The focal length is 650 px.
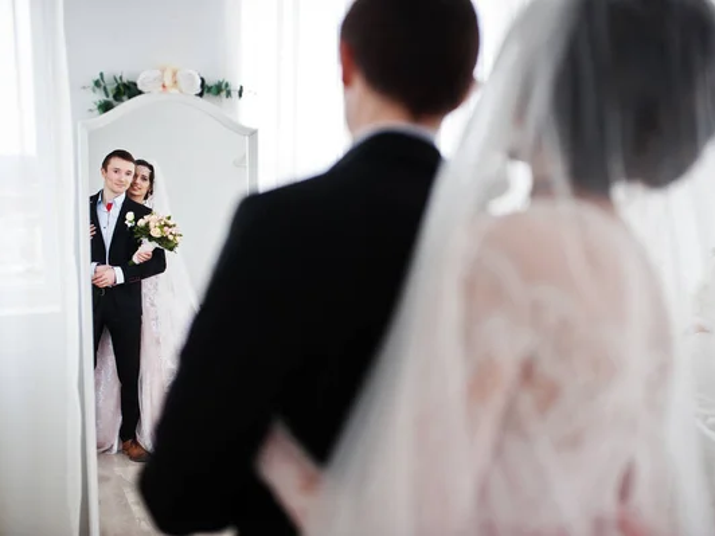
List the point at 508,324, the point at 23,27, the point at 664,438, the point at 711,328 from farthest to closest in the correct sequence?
the point at 23,27, the point at 711,328, the point at 664,438, the point at 508,324

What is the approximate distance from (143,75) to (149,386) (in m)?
0.81

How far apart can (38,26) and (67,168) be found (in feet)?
1.13

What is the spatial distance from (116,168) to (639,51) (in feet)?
4.40

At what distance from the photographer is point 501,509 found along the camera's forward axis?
578 millimetres

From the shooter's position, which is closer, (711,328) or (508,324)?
(508,324)

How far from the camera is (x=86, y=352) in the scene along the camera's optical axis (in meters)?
1.64

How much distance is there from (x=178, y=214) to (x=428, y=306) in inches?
49.8

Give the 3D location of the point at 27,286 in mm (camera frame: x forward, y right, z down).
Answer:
(1599, -816, 47)

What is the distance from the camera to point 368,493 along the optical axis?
588 millimetres

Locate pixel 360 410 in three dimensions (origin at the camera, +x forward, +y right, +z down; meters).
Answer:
(0.58, 0.00, 0.13)

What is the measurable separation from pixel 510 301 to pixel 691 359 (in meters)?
0.38

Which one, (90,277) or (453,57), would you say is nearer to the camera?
(453,57)

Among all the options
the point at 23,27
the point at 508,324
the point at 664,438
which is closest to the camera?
the point at 508,324

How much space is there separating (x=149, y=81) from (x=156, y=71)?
30mm

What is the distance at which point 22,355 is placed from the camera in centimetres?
161

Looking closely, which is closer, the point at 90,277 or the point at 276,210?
the point at 276,210

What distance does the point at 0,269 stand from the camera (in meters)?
1.58

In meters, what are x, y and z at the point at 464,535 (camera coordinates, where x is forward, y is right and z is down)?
(0.57, 0.10, 0.24)

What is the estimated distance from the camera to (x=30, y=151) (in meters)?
1.58

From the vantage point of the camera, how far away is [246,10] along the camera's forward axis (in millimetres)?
1736

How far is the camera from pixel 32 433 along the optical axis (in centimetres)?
164

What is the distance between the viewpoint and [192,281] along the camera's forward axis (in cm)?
173
